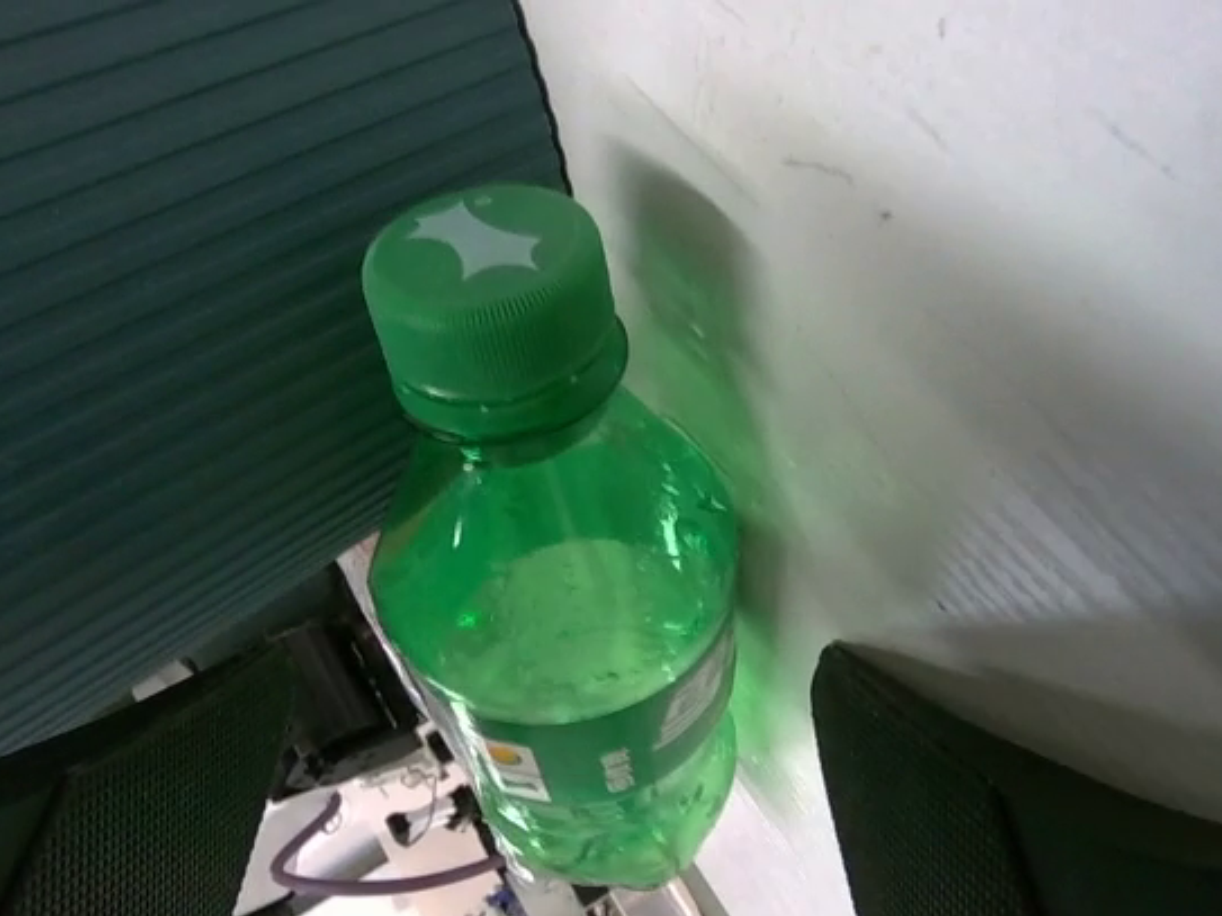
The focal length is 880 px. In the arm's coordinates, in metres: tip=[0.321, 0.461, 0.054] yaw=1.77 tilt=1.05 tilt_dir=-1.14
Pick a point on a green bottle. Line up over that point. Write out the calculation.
Green bottle: pixel (552, 575)
Going straight down, the gripper lands at: (734, 553)
Gap right in the picture ≈ 0.000 m
Gap up in the picture ≈ 0.029 m, after correcting for the viewing angle (in raw pixels, the point is below the landing spot)
Picture right, in the arm's axes = (cos(yaw), sin(yaw)) = (cos(1.77), sin(1.77)) = (-0.198, 0.980)
Picture up, in the arm's axes = (-sin(yaw), cos(yaw)) = (-0.980, -0.198)
Move = gap right × picture right + gap up × picture up = 0.000 × (-0.198, 0.980) + 0.029 × (-0.980, -0.198) = (-0.028, -0.006) m
Goal = tip + move = (0.321, 0.461) + (-0.028, -0.006) = (0.293, 0.455) m
Distance to move = √((-0.028)² + (-0.006)²) = 0.029 m
Lined up before the move (within 0.02 m)? 0.029 ≥ 0.02, so no
